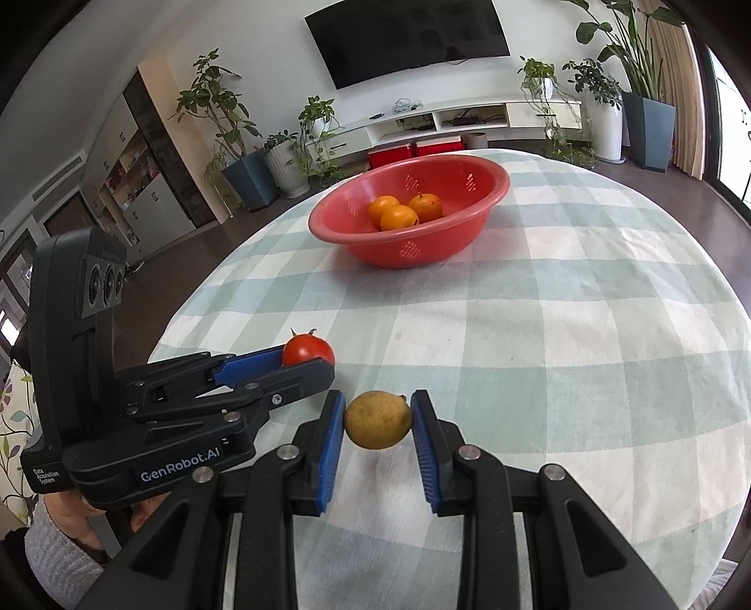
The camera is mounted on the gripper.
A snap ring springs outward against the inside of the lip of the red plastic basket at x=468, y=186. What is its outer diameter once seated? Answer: ~18.1 cm
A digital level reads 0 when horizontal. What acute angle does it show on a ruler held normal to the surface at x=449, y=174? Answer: ~24 deg
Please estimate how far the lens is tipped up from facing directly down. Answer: ~50 deg
